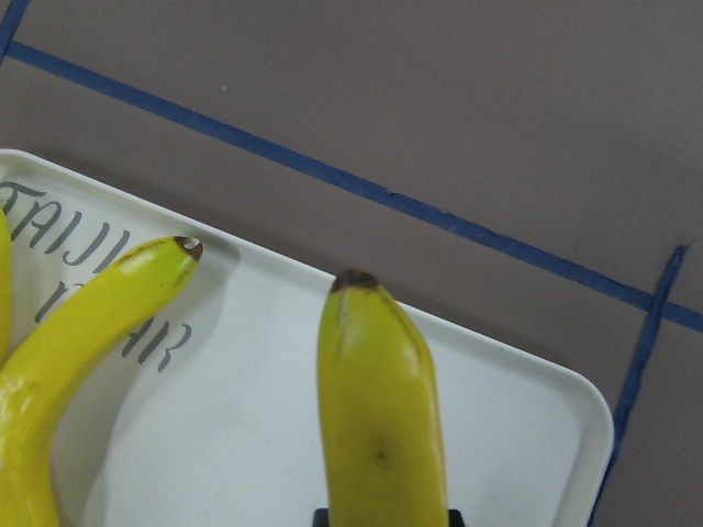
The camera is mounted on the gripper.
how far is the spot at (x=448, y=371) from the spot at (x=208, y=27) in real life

~9.4 inches

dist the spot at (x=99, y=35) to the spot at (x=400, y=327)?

~10.5 inches

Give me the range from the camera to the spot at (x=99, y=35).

~11.4 inches

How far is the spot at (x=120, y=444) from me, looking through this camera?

~10.9 inches

